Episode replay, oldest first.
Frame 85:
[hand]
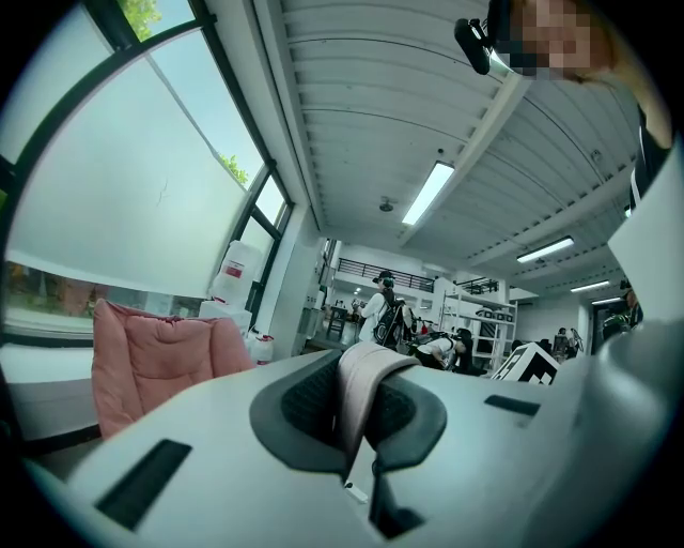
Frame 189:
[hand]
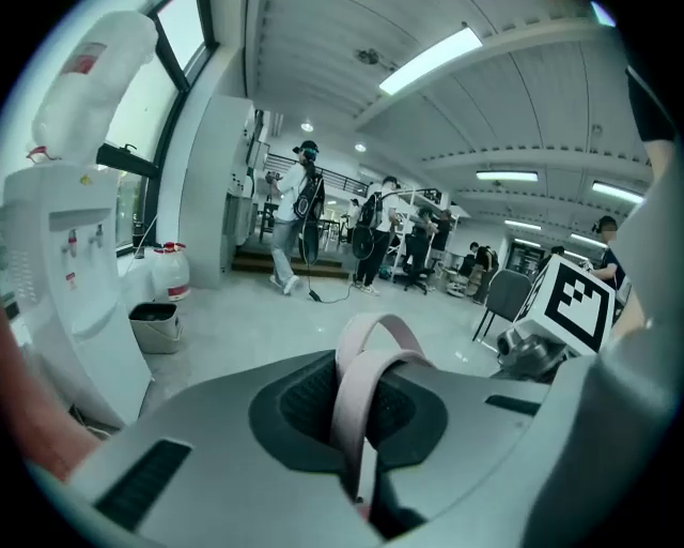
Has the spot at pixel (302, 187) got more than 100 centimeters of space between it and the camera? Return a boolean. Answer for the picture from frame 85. True
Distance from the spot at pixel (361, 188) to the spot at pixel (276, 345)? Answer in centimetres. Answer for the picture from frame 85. 278 centimeters.
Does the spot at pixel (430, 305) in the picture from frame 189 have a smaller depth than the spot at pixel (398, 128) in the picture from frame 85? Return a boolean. False
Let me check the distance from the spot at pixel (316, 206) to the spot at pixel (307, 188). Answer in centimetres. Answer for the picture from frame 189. 20 centimeters.
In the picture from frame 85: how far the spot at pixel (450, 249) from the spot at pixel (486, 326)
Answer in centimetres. 441 centimeters.
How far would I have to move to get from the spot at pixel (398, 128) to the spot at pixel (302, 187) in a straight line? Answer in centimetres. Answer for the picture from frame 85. 157 centimeters.
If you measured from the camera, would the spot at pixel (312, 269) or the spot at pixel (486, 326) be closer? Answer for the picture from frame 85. The spot at pixel (312, 269).
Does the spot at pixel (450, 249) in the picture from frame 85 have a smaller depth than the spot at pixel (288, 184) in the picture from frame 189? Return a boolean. False
